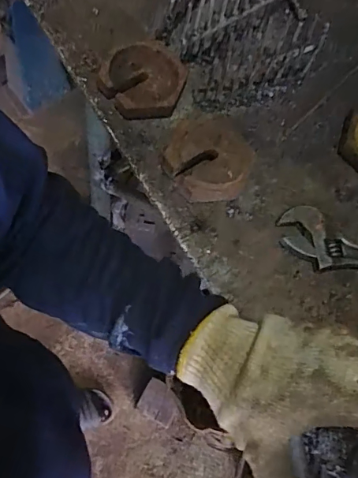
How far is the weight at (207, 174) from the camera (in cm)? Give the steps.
Opposite edges: (162, 159), (254, 159)
True span ≈ 10.6 cm
Span in pixels = 254 − 162 = 92 px
Focal length ≈ 440 px
Distance = focal length × true span / span in pixels = 440 × 10.6 / 92 = 50.7 cm
